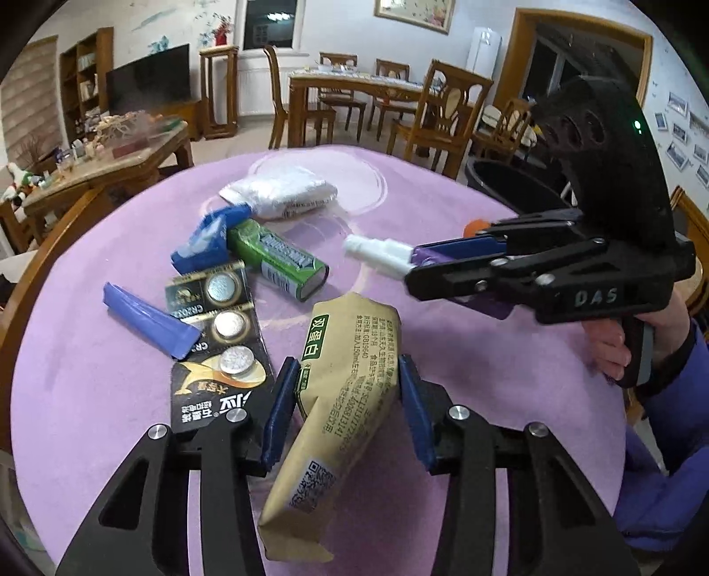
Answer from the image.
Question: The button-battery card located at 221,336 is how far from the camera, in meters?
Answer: About 0.150 m.

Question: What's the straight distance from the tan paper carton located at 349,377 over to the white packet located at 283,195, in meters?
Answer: Approximately 0.179 m.

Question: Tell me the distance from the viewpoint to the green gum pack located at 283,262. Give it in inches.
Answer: Close to 7.1 in.

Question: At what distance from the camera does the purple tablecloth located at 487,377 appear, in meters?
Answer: The depth is 0.162 m.

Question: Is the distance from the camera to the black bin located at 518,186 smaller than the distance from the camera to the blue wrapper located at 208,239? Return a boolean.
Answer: False

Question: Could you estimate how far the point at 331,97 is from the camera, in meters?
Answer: It's about 2.347 m away.

